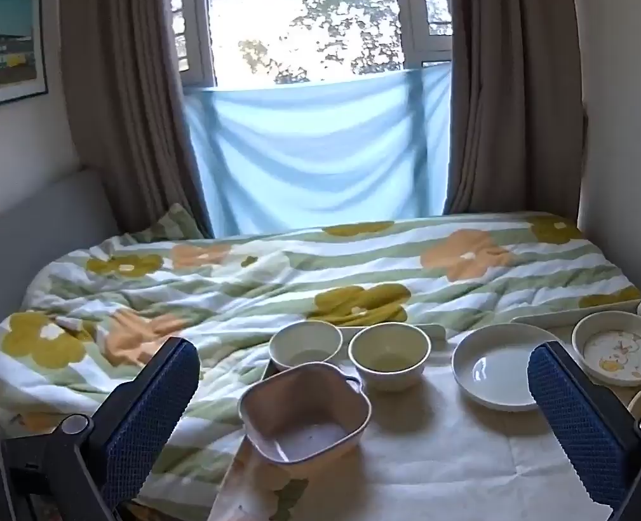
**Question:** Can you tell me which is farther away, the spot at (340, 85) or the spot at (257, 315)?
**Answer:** The spot at (340, 85)

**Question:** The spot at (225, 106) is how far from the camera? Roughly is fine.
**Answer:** 172 centimeters

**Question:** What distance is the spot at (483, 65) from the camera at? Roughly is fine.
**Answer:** 127 centimeters

